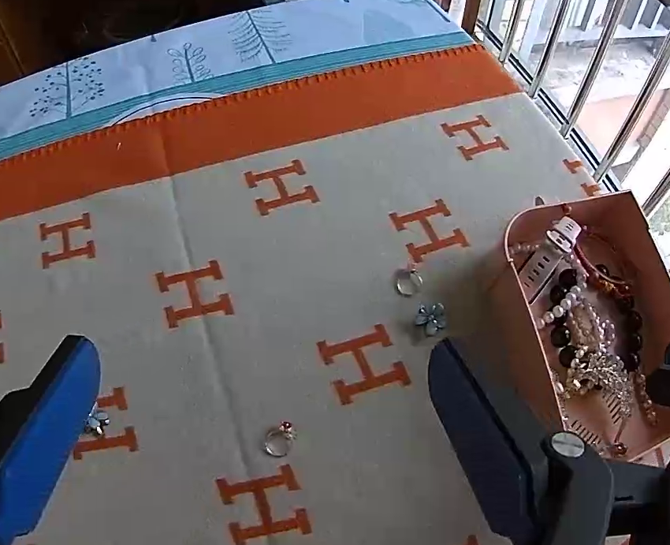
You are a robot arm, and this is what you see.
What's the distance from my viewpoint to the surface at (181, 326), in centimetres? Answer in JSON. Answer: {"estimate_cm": 31.0}
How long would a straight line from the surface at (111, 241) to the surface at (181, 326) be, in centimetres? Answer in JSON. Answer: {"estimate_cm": 9.1}
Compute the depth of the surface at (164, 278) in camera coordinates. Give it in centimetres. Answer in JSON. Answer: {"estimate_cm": 32.5}
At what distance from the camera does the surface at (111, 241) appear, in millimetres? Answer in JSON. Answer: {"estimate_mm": 336}
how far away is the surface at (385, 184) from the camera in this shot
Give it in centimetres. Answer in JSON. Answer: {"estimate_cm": 37.1}
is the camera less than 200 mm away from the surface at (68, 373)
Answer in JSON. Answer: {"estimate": true}
